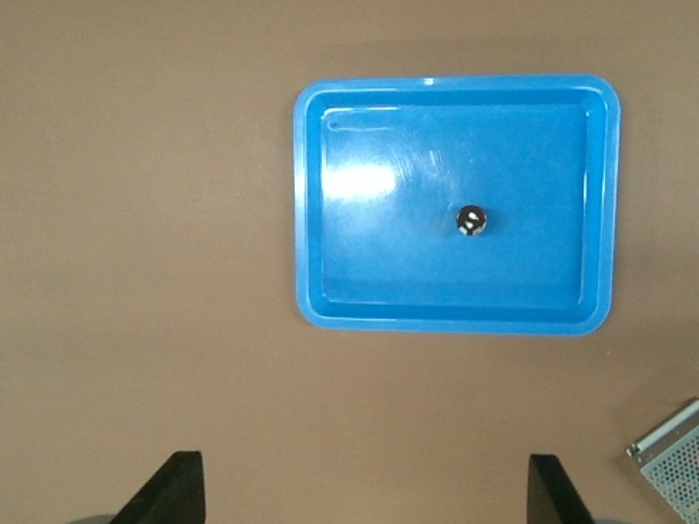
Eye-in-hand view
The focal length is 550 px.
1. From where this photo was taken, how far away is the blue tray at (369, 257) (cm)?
The blue tray at (369, 257) sits about 61.7 cm away.
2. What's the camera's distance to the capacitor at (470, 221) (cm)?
I'd say 55.1 cm.
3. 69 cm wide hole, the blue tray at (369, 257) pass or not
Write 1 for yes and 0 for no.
1
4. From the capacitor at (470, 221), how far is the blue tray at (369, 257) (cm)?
12.8 cm
